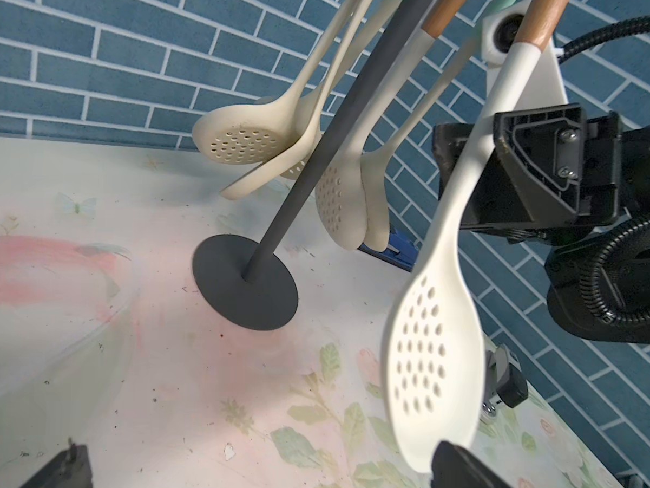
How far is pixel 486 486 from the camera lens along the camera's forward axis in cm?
8.2

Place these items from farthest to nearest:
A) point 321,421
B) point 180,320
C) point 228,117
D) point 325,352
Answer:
point 325,352 > point 321,421 > point 180,320 > point 228,117

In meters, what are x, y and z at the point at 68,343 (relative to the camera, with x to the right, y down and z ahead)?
(-0.212, 0.077, 0.267)

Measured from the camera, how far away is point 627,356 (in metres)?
0.65

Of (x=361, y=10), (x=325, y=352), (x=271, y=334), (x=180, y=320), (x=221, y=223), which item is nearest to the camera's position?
(x=361, y=10)

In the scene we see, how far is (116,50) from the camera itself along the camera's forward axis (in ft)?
1.35

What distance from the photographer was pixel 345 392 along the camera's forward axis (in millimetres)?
412

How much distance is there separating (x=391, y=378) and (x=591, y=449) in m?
0.68

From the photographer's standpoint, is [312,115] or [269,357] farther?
[269,357]

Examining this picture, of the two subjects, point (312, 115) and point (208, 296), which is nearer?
point (312, 115)

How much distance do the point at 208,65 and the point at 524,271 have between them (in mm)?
622

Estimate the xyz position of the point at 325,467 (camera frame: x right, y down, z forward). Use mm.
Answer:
(-3, 192, 339)

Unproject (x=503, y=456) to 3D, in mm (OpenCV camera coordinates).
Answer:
(215, 248, 501)

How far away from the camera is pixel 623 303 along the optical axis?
0.30 metres

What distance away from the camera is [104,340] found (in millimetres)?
287

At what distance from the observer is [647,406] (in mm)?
639

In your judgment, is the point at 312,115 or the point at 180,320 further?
the point at 180,320

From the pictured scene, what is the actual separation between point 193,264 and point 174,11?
0.30 metres

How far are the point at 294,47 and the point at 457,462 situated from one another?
610 mm

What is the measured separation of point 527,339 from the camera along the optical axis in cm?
72.1

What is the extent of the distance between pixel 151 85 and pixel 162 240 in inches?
8.70

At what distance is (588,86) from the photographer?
634 millimetres
